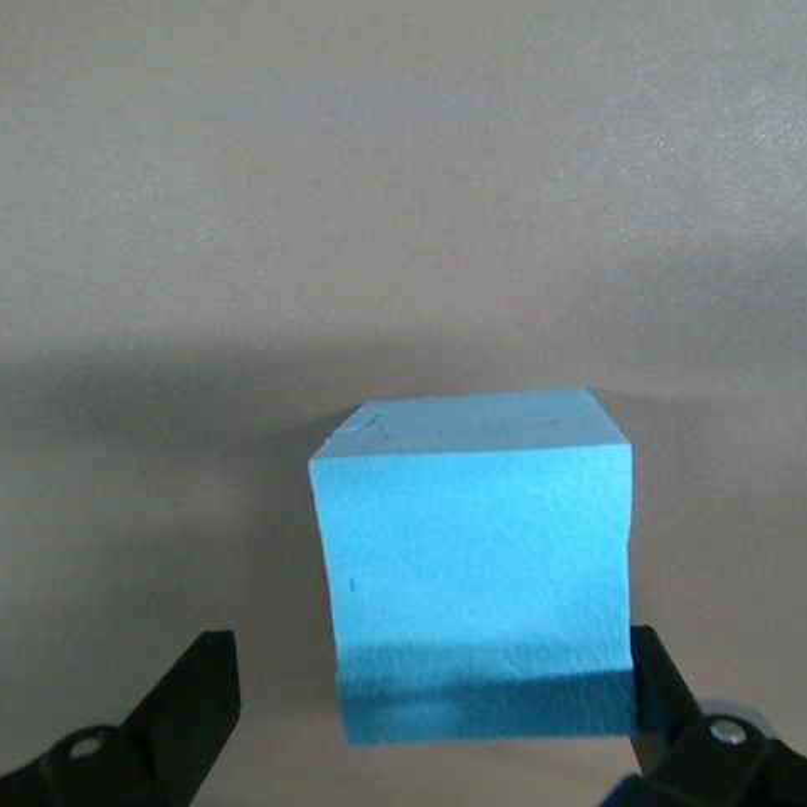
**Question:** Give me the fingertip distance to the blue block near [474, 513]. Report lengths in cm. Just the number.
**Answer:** 6.2

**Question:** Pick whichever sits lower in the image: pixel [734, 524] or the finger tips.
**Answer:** the finger tips

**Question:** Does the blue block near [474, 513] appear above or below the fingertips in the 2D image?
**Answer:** above

